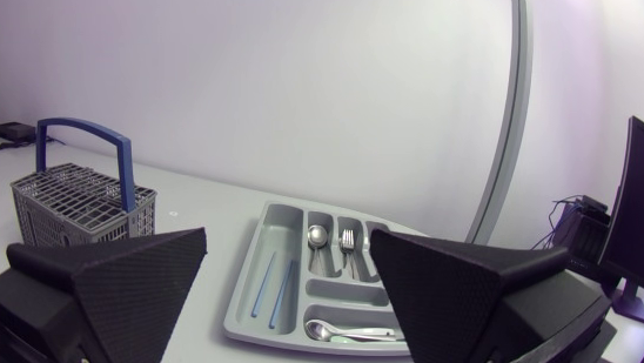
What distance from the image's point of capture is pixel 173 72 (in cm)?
67.9

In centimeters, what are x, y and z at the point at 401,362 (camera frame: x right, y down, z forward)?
(11.2, 24.0, 28.5)

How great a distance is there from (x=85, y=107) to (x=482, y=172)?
1.490m

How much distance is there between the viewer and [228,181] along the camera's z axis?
2.608 ft

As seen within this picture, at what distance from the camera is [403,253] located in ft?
0.256

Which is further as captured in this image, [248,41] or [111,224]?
[248,41]

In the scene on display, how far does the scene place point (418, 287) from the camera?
0.069m

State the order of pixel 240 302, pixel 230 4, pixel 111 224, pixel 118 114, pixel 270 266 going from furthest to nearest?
pixel 118 114 > pixel 230 4 > pixel 270 266 > pixel 240 302 > pixel 111 224

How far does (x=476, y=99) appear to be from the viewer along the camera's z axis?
785mm

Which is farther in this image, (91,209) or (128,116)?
(128,116)

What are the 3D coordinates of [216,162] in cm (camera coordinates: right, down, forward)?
(-32.1, -5.6, 77.4)

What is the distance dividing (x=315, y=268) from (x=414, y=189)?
0.515 metres

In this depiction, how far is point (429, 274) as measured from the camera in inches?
2.57

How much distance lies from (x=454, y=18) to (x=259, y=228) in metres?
0.880

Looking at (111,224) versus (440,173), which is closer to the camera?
(111,224)

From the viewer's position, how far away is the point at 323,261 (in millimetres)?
499

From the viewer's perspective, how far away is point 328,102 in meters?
0.754

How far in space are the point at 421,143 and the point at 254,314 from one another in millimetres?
706

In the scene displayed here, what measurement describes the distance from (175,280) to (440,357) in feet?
0.267

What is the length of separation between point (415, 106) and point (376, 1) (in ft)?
1.146

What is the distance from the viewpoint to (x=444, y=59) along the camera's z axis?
29.17 inches

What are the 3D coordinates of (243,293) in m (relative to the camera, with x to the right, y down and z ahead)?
(-0.100, 0.151, 0.324)

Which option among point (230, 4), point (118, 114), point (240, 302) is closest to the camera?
point (240, 302)
